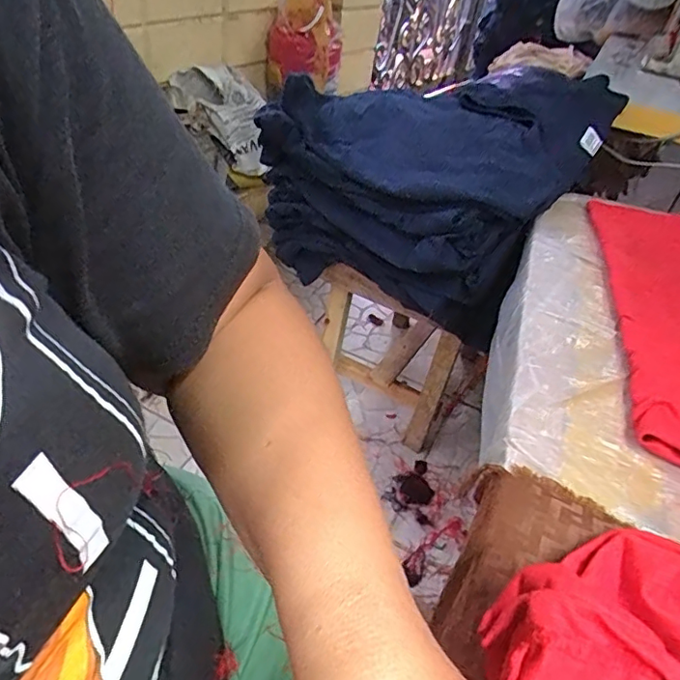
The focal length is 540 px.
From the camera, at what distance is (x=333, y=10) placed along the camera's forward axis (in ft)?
5.561

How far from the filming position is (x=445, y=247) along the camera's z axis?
74.4 cm

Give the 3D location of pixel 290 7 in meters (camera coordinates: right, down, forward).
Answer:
(-0.151, -1.008, 1.635)

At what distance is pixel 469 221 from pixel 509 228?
0.053m

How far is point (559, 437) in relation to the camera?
1.280 feet

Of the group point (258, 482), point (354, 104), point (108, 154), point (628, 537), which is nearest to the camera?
point (108, 154)

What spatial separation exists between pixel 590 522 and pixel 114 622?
271 mm

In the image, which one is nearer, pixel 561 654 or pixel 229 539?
pixel 561 654

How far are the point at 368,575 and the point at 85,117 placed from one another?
0.550 ft

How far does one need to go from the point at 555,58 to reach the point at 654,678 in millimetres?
1253

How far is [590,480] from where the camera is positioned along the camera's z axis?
36.5cm

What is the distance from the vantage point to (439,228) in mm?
747

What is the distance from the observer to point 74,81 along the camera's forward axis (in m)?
0.162

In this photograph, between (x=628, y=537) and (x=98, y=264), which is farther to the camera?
(x=628, y=537)

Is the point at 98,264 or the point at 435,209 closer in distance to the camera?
the point at 98,264

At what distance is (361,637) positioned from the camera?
154 mm

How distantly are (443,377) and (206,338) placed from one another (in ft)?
2.886

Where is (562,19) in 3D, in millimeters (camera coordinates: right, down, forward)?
(552, -793, 1337)

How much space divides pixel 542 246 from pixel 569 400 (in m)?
0.278

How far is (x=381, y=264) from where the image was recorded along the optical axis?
0.824 m

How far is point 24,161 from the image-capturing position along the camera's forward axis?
0.504 ft

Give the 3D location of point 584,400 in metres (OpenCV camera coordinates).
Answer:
(0.194, 0.048, 0.428)

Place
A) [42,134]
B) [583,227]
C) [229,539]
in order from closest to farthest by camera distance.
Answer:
[42,134]
[229,539]
[583,227]
